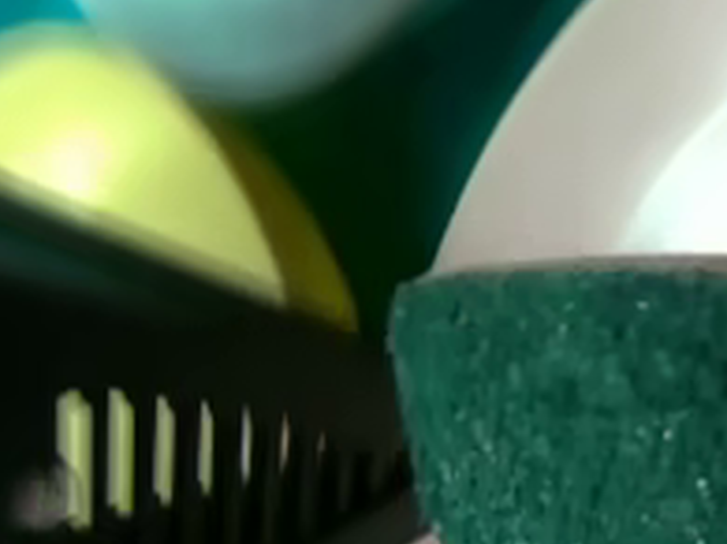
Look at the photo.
the spot at pixel (54, 106) ↔ the spot at pixel (13, 478) distance (metres)	0.158
distance from the spot at pixel (725, 408) to the spot at pixel (109, 326) (metres)	0.059
the spot at pixel (13, 478) z-depth (metres)	0.108
the spot at pixel (54, 106) vs the spot at pixel (109, 326) nearer	spot at pixel (109, 326)
camera depth of the spot at pixel (680, 68) (metres)	0.140
distance to the spot at pixel (449, 203) minus distance to the spot at pixel (568, 206) (metres)	0.026
sensor-to-spot at pixel (725, 408) distance (metres)	0.077
